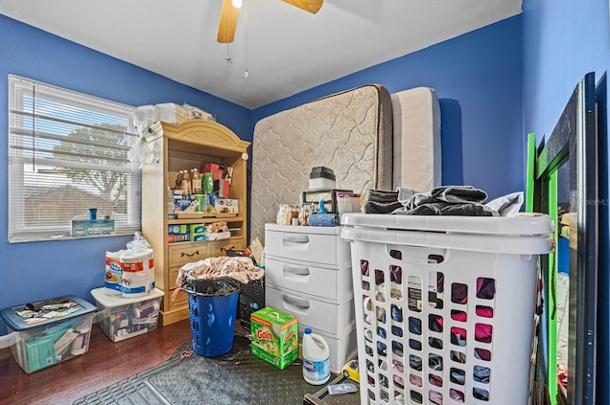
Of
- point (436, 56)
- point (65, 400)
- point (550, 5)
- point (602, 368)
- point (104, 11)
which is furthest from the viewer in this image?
point (436, 56)

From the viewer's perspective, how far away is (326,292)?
1526mm

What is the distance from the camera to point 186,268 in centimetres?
187

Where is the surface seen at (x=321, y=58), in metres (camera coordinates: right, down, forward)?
(0.16, -1.33, 2.56)

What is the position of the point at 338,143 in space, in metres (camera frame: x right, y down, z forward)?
(0.27, -0.49, 2.30)

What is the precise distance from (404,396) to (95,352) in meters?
2.13

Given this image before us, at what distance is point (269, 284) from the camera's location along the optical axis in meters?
1.81

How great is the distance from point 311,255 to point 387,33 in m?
1.86

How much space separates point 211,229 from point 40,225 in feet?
4.12

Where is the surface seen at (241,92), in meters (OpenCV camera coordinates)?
(-0.75, -1.30, 3.27)

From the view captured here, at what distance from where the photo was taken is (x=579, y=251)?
1.59 feet

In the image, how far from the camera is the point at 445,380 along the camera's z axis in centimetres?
57

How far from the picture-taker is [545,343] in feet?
2.85

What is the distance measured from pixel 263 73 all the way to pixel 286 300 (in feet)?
7.34

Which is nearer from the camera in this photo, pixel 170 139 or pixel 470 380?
pixel 470 380

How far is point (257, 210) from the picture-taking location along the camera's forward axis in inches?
118

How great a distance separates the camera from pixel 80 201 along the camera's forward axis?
230cm

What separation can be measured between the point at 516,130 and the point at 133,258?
2971mm

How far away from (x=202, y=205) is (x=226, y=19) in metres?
1.64

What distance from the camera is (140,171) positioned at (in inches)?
105

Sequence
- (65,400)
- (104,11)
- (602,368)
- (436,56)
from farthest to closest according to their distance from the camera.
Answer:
(436,56)
(104,11)
(65,400)
(602,368)

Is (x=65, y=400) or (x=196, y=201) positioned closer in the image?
(x=65, y=400)

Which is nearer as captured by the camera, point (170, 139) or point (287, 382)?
point (287, 382)
